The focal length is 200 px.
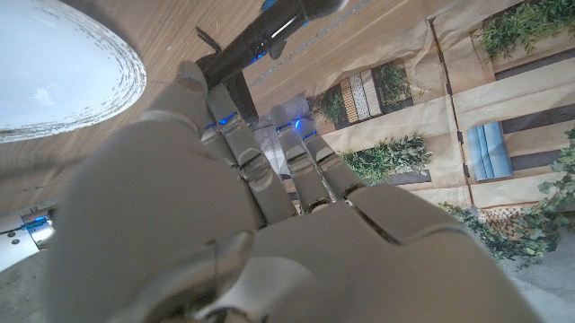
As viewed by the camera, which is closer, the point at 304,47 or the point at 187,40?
the point at 187,40

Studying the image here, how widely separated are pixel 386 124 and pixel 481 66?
0.209 metres

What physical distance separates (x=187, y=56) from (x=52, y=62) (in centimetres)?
12.6

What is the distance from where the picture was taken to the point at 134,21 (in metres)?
0.189

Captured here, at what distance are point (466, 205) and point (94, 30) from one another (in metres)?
0.718

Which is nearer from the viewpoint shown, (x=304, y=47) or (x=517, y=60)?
(x=304, y=47)

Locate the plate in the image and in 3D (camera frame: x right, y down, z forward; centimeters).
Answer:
[54, 62], at (-21.7, -9.1, 19.1)

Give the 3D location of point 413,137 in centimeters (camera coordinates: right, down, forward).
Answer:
(34.1, -6.8, 52.5)

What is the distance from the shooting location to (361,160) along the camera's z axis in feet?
1.970

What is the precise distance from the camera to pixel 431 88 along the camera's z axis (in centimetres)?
48.8

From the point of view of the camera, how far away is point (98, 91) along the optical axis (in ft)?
0.838

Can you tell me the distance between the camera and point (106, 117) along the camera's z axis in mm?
296

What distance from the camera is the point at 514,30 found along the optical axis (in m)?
0.415

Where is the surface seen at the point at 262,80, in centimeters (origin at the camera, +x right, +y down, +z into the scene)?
(-4.4, -17.1, 43.7)

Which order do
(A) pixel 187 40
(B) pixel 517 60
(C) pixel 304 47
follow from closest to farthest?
(A) pixel 187 40, (C) pixel 304 47, (B) pixel 517 60

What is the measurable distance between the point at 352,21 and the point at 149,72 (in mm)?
333

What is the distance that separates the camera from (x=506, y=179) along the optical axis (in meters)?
0.455

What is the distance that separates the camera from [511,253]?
469mm

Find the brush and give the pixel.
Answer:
(269, 32)
